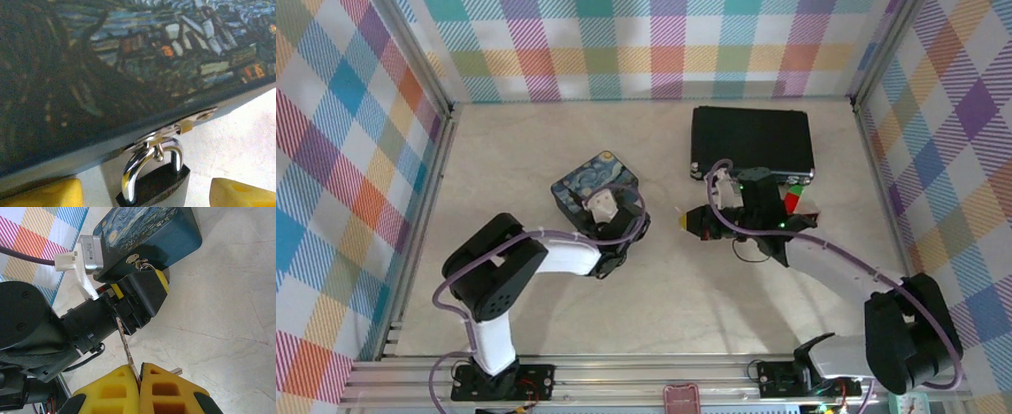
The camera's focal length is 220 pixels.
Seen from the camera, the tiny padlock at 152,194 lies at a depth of 0.09 meters.
